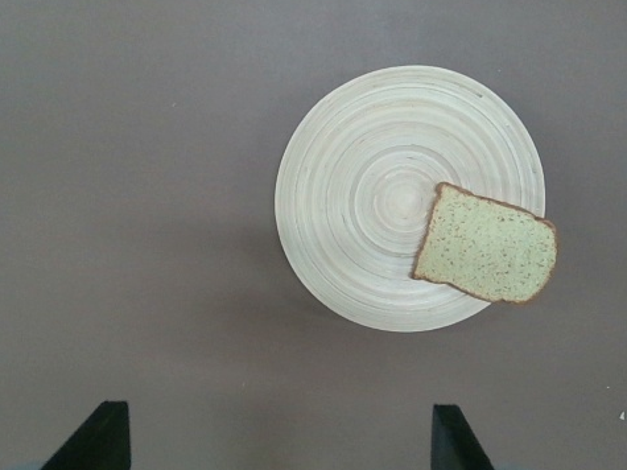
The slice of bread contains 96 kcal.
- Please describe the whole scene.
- A pale round plate with a ringed pattern sits on a plain grey-brown surface. A slice of bread with a brown crust lies on its right side, partly over the rim. Two dark gripper tips show at the bottom edge of the photo.
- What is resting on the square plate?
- The plate is round, not square, and a slice of bread is resting on it.
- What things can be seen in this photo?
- A bread slice, a plate and two dark gripper tips.
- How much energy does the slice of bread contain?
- 96 kcal
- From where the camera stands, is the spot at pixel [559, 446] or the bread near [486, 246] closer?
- the bread near [486, 246]
